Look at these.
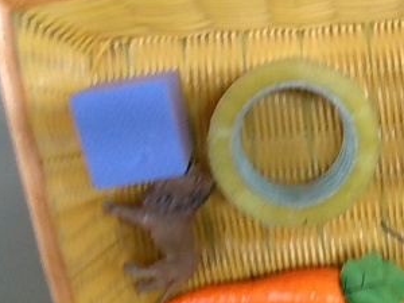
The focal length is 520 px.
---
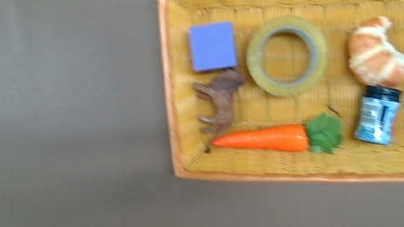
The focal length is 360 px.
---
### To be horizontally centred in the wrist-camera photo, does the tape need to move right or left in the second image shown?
left

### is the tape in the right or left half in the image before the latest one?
right

